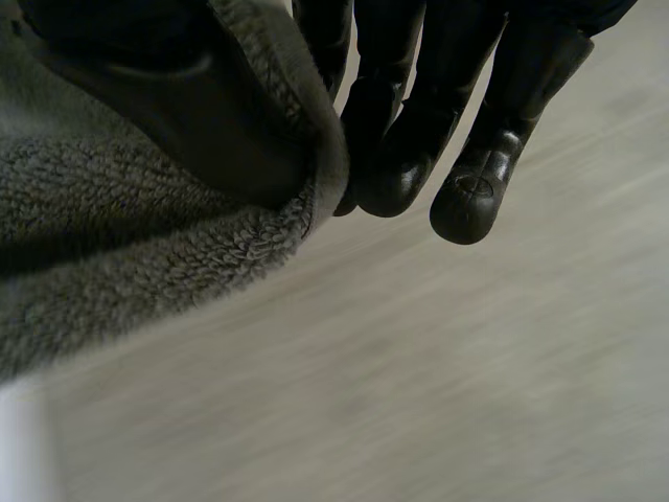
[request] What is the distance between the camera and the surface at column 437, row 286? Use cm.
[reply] 58.5 centimetres.
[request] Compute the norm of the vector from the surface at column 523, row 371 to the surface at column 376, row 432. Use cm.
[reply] 20.8 centimetres.
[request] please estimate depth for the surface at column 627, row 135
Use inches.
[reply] 26.2 inches.
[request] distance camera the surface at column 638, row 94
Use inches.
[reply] 27.3 inches.
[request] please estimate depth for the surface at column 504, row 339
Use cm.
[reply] 55.4 centimetres.
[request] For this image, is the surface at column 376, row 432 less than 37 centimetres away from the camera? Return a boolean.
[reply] False
